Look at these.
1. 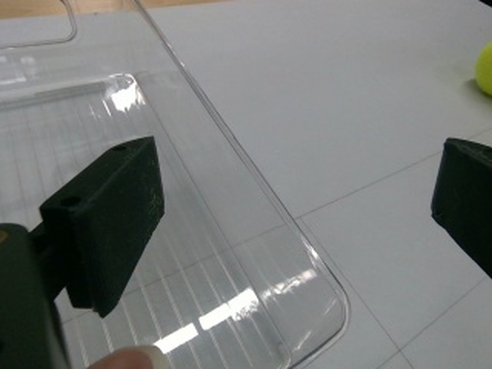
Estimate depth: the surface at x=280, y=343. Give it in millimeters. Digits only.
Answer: 162
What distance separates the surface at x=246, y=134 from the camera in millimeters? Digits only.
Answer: 257
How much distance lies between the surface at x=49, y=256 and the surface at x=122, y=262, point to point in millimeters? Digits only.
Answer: 16
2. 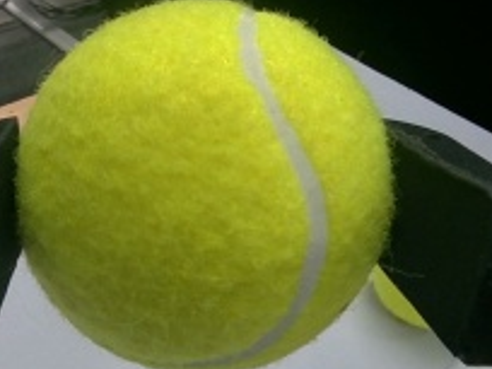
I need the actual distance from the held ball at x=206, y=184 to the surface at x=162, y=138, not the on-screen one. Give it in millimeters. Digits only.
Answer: 9
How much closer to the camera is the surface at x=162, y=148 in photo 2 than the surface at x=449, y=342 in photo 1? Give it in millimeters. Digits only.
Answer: 90
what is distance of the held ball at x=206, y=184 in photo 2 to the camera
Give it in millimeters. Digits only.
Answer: 78
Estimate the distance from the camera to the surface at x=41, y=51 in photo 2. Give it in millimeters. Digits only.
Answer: 1760
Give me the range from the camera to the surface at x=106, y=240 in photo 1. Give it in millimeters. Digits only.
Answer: 75
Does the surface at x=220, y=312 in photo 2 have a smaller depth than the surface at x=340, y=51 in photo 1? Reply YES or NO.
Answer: YES
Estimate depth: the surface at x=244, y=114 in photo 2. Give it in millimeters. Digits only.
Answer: 79
